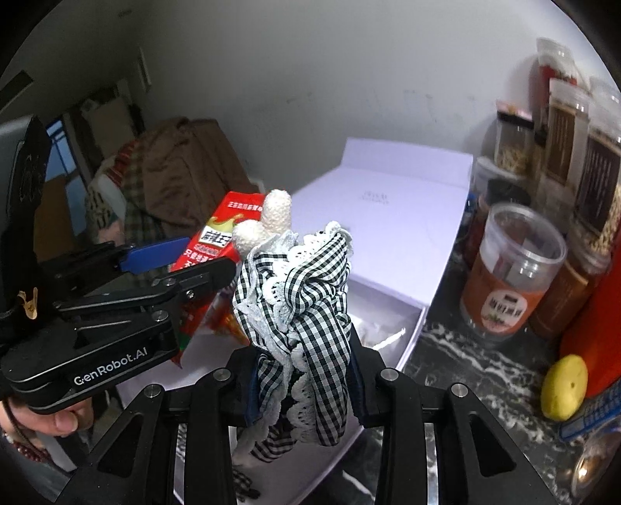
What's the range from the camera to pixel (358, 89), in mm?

353 millimeters from the camera.

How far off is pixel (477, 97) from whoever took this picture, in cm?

Pixel (477, 97) sits about 21.5 centimeters away.

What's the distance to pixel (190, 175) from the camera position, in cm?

It's 63.2 centimeters away.

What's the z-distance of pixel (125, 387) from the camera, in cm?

It's roughly 16.8 centimeters from the lens.

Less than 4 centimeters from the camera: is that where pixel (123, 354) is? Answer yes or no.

No

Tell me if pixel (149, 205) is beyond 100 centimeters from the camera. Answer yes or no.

No

